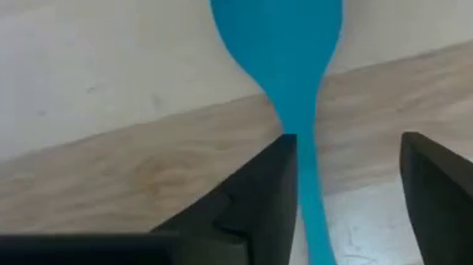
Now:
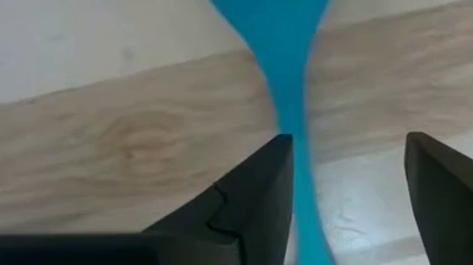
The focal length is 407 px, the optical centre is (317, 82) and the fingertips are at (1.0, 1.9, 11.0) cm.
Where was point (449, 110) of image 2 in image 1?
[447, 142]
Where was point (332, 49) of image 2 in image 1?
[338, 92]
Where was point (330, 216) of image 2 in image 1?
[340, 245]
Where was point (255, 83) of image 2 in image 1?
[271, 123]
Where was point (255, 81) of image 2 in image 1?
[271, 122]
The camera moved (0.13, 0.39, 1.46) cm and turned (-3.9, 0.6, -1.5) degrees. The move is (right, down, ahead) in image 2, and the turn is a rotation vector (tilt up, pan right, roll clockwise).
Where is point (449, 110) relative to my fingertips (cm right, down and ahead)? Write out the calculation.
In image 1: (447, 142)
Lens distortion: small
Without the rotation = (447, 142) rotated by (3.9, -0.6, 1.5) degrees = (440, 117)
Disparity in x = 440 − 449 = -9 px, too small to triangulate
Depth by eye ≈ 13.4 cm
Right of the camera = (x − centre x) × depth ÷ focal length = (449 − 317) × 13.4 ÷ 407 = 4.3 cm
Down from the camera = (y − centre y) × depth ÷ focal length = (110 − 82) × 13.4 ÷ 407 = 0.9 cm
Offset = (right, down, depth) − fingertips = (4.3, 0.9, 13.4) − (1.0, 1.9, 11.0) = (3.3, -1.0, 2.4) cm
If I closed now, would that point be between the fingertips? no
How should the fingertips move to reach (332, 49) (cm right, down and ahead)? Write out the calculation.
In image 1: (338, 92)
Lens distortion: small
Without the rotation = (338, 92) rotated by (3.9, -0.6, 1.5) degrees = (334, 65)
Disparity in y = 65 − 49 = 16 px
Pixels from centre = 65 − 82 = -17 px
Depth = (focal length × move down − pixels from centre × move ahead) ÷ disparity = (407 × 0.39 − (-17) × 1.46) ÷ 16 = (158.73 − (-24.82)) ÷ 16 = 183.55 ÷ 16 = 11.5 cm
Right of the camera = (x − centre x) × depth ÷ focal length = (332 − 317) × 11.5 ÷ 407 = 0.4 cm
Down from the camera = (y − centre y) × depth ÷ focal length = (49 − 82) × 11.5 ÷ 407 = -0.9 cm
Offset = (right, down, depth) − fingertips = (0.4, -0.9, 11.5) − (1.0, 1.9, 11.0) = (-0.6, -2.8, 0.5) cm
If I closed now, would that point be between the fingertips? no
